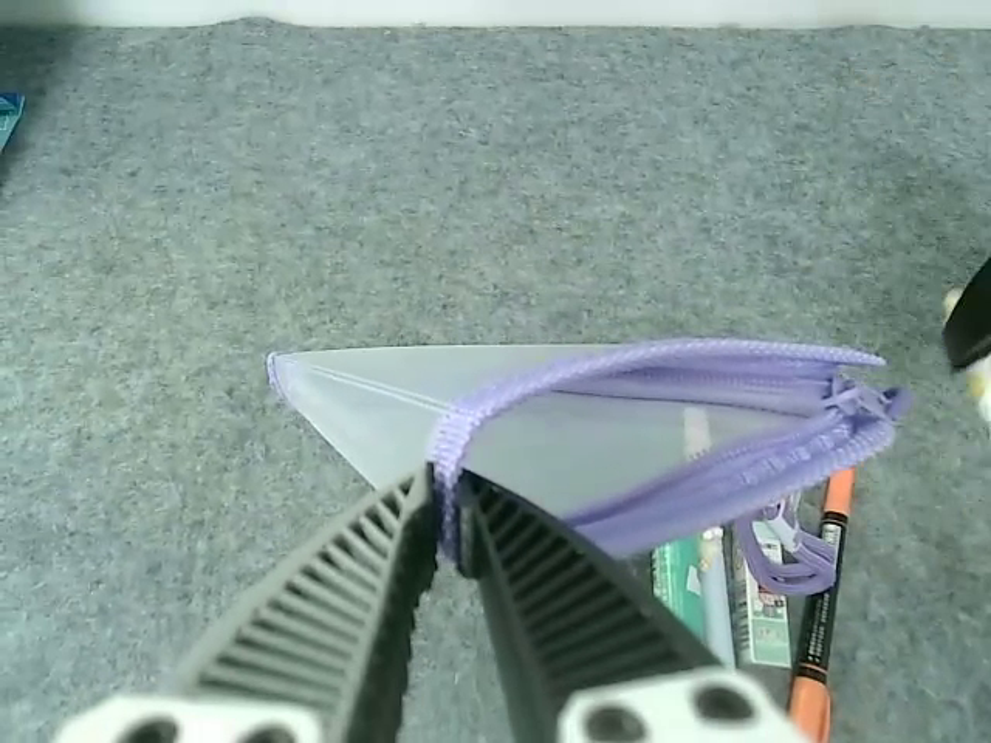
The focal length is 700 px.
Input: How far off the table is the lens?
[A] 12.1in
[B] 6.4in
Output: A
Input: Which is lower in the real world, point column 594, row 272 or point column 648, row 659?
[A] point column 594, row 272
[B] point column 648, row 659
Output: A
